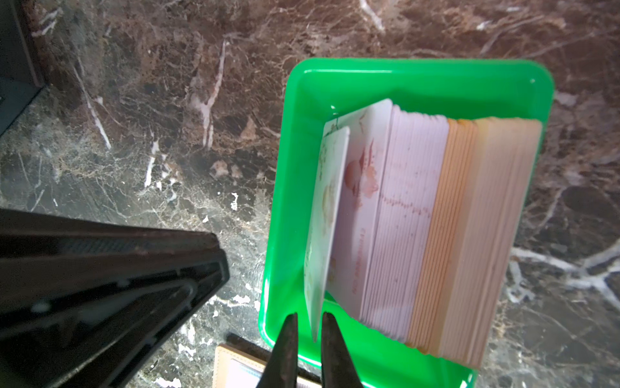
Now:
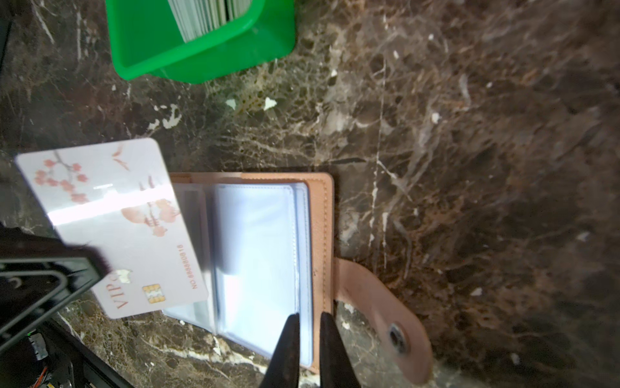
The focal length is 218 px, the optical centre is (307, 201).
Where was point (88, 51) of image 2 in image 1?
[164, 185]
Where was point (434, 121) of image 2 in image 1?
out of view
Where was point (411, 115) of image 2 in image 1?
out of view
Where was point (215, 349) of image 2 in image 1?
out of view
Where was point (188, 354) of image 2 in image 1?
out of view
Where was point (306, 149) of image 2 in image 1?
out of view
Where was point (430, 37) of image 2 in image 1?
out of view
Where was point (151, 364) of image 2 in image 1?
out of view
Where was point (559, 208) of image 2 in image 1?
out of view
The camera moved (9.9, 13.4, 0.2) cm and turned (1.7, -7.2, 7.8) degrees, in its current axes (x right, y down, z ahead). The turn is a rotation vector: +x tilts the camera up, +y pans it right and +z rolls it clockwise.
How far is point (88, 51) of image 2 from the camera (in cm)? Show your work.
Same point in image 1: (164, 185)
Lens distortion: small, but non-square pixels can throw off triangulation
Depth ~ 19.5 cm
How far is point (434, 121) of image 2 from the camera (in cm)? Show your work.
Same point in image 1: out of view, so can't triangulate
Depth ~ 9.0 cm
